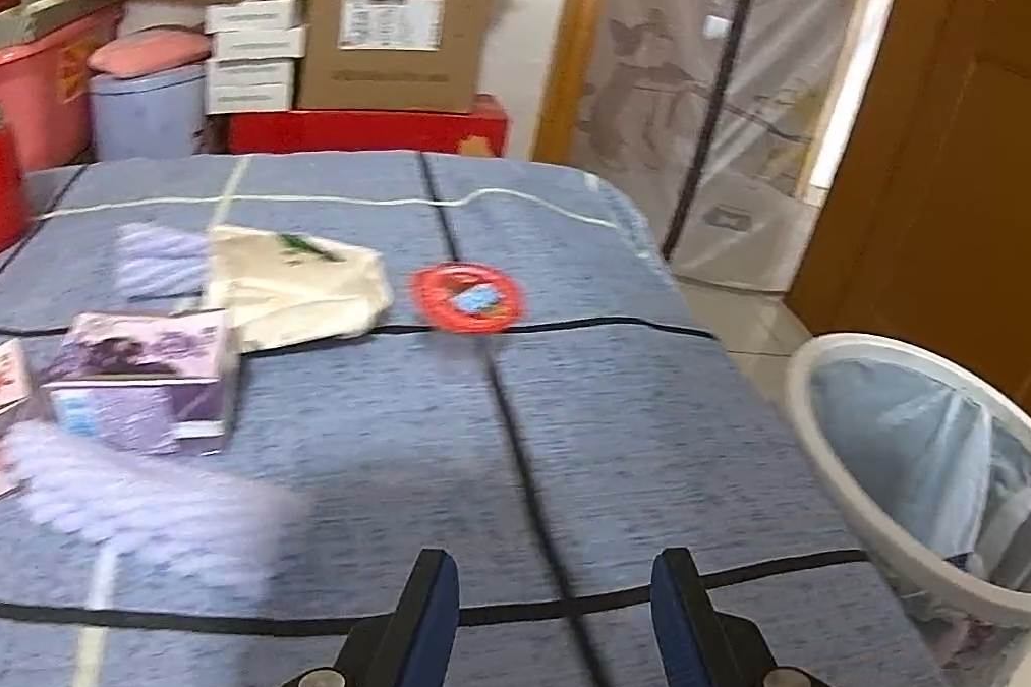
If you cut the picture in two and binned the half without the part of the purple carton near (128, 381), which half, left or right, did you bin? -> Right.
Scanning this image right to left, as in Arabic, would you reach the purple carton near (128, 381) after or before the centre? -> After.
